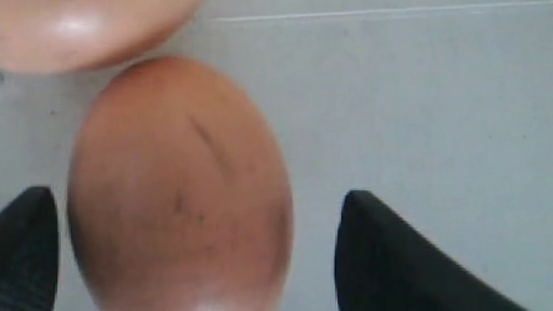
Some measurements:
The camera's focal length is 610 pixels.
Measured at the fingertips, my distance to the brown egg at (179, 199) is 2cm.
